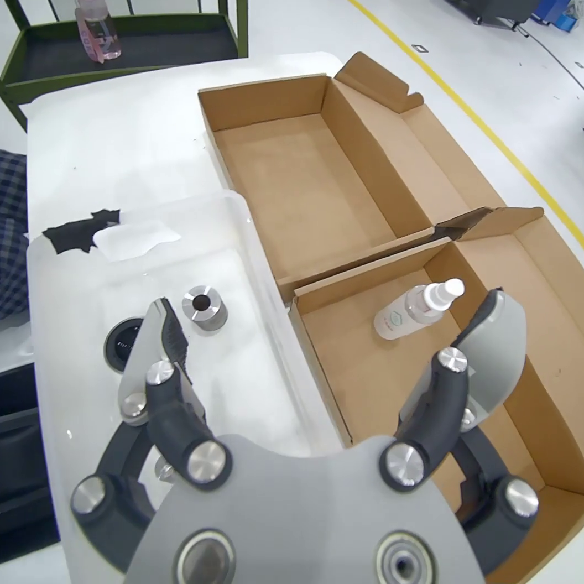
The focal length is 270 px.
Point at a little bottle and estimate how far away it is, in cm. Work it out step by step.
Position in the image: (415, 309)
Endpoints: (409, 289), (429, 325)
Span in the image = √((429 - 409)² + (325 - 289)²) = 41 px
Real span ≈ 3.9 cm
Depth = focal length · real span / span in the image = 270 · 3.9 / 41 = 25.7 cm
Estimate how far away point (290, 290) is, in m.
0.281
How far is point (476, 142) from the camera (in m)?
1.570
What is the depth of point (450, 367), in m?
0.081
